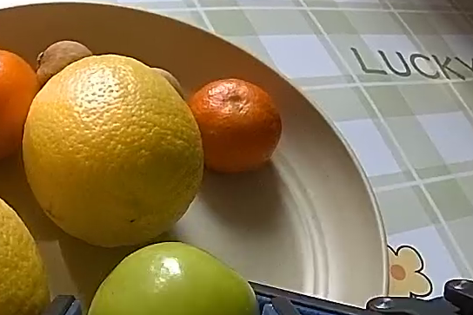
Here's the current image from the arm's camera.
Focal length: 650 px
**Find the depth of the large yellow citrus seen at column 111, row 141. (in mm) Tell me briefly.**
Approximately 179 mm.

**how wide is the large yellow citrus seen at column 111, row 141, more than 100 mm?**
No.

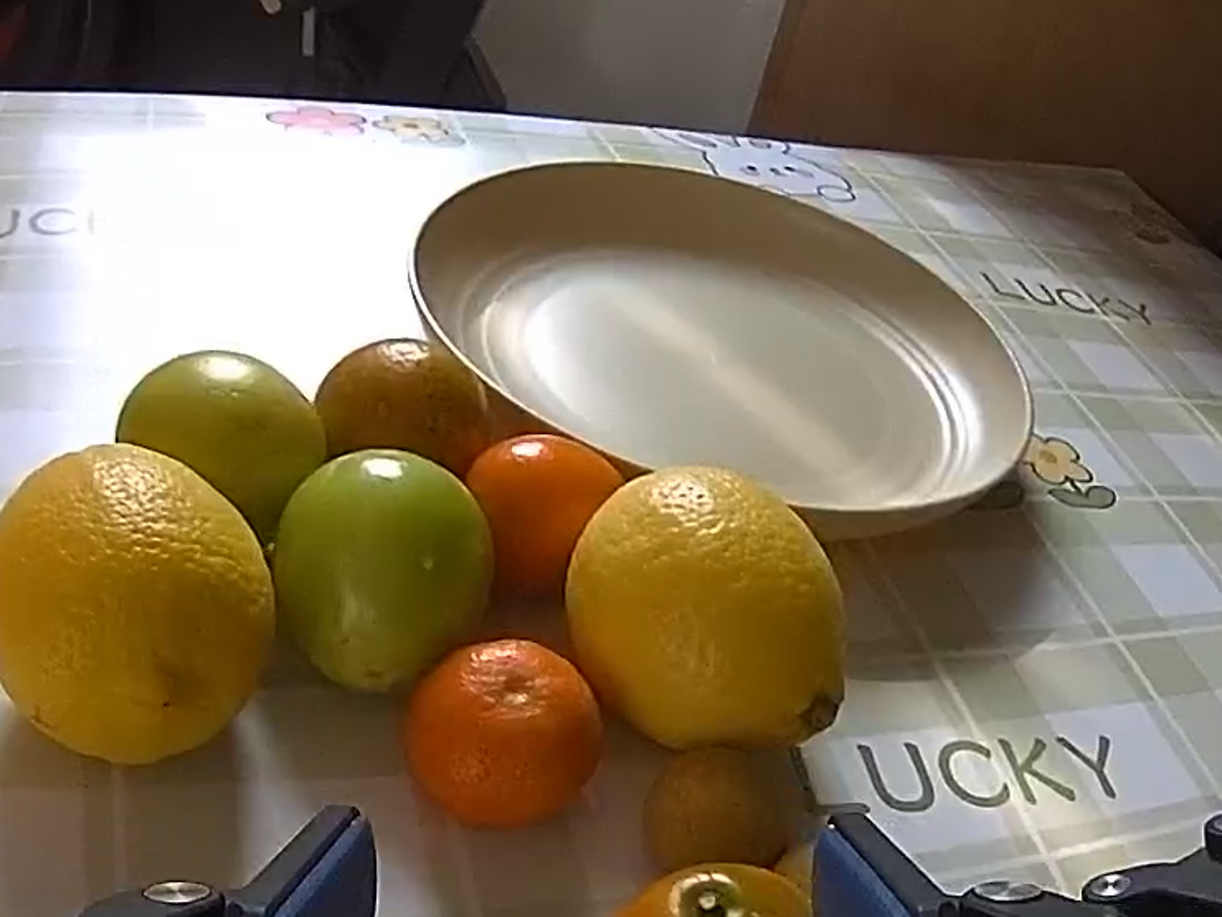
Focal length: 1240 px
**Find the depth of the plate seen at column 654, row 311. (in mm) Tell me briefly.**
Approximately 389 mm.

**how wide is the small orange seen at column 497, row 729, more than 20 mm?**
Yes.

